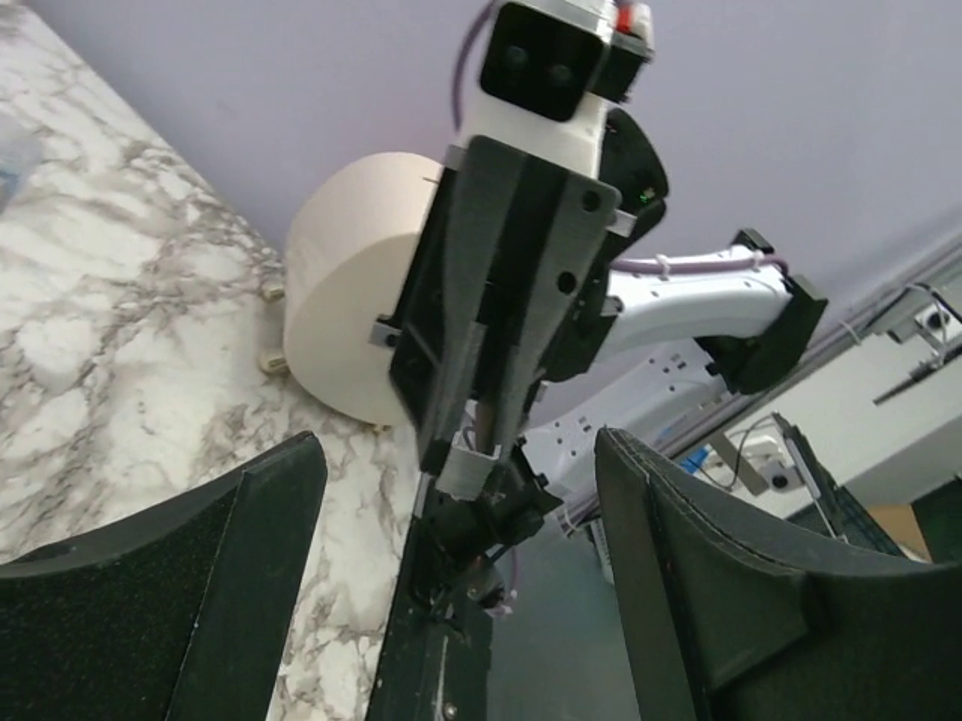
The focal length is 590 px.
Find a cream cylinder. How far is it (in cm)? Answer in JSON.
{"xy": [352, 239], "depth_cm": 52.1}
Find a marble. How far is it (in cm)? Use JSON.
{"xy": [136, 322], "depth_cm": 48.9}
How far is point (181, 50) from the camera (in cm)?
71.5
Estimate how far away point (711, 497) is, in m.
0.10
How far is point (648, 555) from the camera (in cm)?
10.3
